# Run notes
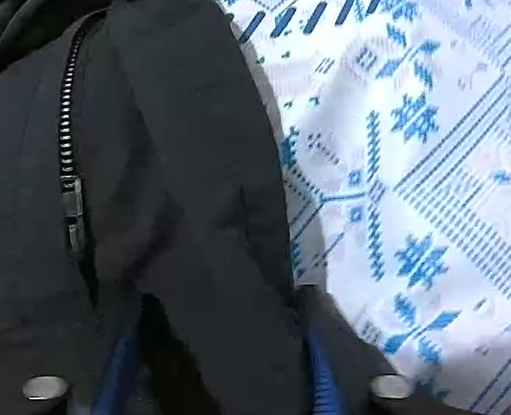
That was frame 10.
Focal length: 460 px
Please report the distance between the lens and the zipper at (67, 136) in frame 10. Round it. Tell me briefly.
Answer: 12 centimetres.
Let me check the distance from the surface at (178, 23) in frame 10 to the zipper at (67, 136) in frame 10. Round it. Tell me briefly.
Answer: It's about 5 centimetres.
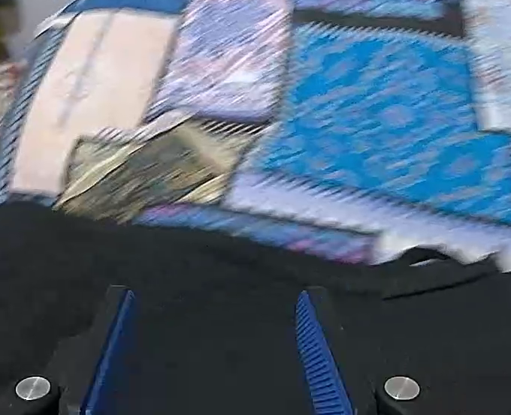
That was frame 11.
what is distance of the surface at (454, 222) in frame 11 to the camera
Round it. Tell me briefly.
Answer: Roughly 37 centimetres from the viewpoint.
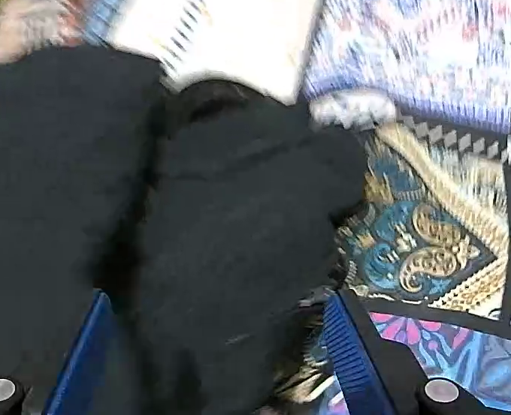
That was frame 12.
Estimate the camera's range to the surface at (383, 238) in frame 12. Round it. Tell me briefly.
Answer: 21 centimetres, roughly.
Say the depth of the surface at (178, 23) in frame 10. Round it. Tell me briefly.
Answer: It's roughly 13 centimetres from the lens.
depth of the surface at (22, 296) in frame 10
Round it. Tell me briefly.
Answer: 12 centimetres.
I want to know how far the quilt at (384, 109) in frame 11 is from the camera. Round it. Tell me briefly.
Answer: It's roughly 48 centimetres from the lens.
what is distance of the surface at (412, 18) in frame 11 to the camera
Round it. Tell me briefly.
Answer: It's roughly 52 centimetres from the lens.
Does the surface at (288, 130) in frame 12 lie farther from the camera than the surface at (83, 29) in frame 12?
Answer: No
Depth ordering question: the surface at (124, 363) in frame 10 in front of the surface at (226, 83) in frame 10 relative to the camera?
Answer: Yes
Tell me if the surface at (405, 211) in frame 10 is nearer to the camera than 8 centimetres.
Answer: No
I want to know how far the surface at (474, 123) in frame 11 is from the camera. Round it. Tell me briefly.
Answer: Estimated at 44 centimetres.
